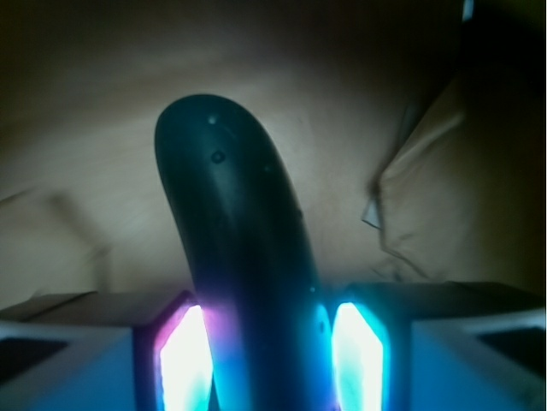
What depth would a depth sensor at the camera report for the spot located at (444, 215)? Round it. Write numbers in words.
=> Eleven centimetres
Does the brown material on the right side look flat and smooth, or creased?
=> Creased
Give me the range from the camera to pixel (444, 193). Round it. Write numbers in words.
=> Eleven centimetres
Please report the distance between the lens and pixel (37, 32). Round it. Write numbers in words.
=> Nine centimetres
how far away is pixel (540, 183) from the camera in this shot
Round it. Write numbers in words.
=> Ten centimetres
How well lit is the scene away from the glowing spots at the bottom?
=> Dim and shadowy
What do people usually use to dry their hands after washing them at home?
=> A towel
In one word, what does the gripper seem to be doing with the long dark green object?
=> Grasping
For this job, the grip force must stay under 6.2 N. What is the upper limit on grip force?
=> 6.2 N
